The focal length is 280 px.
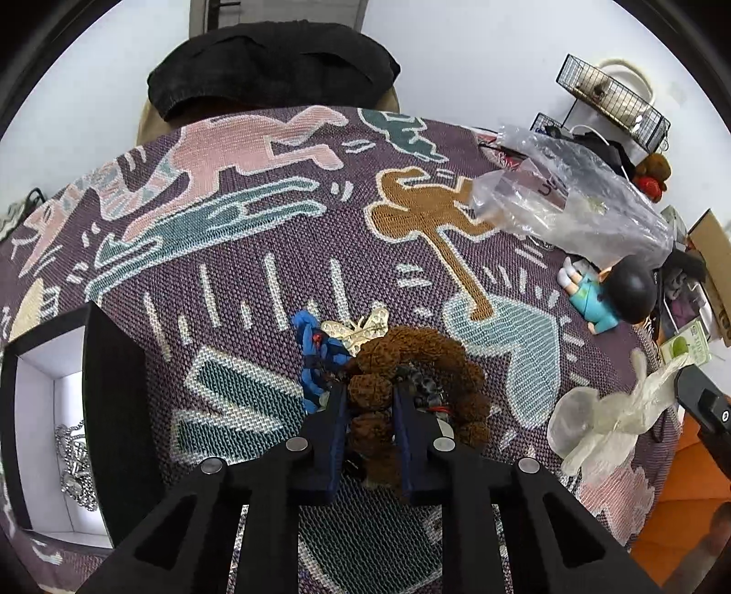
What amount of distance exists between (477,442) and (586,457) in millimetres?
117

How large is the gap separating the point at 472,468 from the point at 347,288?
0.14m

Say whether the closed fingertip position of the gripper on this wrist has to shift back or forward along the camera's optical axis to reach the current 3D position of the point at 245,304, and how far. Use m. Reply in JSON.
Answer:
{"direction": "forward", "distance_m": 0.035}

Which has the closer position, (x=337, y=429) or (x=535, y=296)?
(x=337, y=429)

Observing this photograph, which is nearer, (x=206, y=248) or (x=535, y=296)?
(x=206, y=248)

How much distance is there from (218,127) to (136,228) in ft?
0.47

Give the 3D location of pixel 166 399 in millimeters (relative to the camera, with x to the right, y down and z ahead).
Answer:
(-115, 46, 126)

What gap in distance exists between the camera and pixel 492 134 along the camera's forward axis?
0.44 metres

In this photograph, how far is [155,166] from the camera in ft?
0.69

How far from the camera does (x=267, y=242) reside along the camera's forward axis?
19.3 cm

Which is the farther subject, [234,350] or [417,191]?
[417,191]

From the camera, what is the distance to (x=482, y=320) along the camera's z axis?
0.19 metres

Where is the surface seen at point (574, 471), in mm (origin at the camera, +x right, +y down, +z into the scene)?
(146, 108, 136)

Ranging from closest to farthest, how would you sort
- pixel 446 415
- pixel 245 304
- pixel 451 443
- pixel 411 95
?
pixel 451 443 < pixel 446 415 < pixel 245 304 < pixel 411 95

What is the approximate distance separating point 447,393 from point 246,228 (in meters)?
0.18

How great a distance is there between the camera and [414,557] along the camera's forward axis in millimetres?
107

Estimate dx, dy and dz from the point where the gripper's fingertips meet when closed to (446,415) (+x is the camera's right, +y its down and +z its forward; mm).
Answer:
(43, 18, 13)

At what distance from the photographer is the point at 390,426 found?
0.349 feet

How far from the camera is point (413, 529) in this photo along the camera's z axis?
0.385ft

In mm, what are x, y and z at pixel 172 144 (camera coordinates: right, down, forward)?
(-216, -191, 210)

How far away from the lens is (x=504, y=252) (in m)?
0.24

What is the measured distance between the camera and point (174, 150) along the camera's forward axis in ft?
0.70

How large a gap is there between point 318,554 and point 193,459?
0.08 m

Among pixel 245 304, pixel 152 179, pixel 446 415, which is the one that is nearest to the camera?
pixel 446 415

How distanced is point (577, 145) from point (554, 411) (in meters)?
0.33

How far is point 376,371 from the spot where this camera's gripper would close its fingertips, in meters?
0.01

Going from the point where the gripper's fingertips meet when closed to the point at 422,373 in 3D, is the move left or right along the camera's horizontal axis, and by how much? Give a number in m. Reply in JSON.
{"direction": "right", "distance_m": 0.030}
